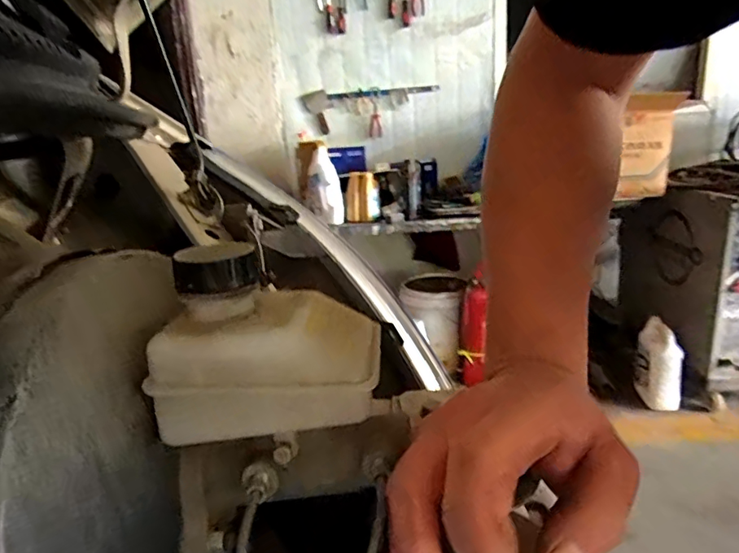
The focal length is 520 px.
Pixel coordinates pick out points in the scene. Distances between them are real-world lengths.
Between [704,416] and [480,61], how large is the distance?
1575 millimetres

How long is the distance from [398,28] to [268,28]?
52.8 cm

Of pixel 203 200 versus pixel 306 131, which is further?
pixel 306 131

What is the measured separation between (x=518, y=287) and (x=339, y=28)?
2.013 meters

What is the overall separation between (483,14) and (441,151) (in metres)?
0.561

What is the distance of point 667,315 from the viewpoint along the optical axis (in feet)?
5.858

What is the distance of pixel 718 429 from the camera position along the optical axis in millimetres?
1657

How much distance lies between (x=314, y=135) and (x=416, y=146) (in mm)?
442

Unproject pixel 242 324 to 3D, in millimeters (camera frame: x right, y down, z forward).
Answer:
(-61, 23, 250)

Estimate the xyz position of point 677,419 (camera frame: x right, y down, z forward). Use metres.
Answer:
(1.032, 0.479, 1.738)

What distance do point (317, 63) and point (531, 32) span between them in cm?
202.0

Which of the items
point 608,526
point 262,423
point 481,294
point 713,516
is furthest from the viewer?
point 481,294

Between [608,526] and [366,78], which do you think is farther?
[366,78]

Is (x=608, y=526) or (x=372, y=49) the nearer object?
(x=608, y=526)

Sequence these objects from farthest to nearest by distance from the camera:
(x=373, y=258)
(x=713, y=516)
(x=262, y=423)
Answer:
(x=373, y=258) > (x=713, y=516) > (x=262, y=423)

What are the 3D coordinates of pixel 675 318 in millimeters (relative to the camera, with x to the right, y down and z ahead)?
(1050, 144, 1778)

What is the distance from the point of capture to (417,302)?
6.697 feet

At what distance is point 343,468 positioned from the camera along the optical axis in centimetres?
27.4

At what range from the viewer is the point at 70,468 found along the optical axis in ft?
0.664

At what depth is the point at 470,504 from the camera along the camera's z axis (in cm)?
18.4

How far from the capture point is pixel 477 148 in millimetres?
2277

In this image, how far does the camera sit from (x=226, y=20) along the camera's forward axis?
81.36 inches

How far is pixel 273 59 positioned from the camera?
2170 mm
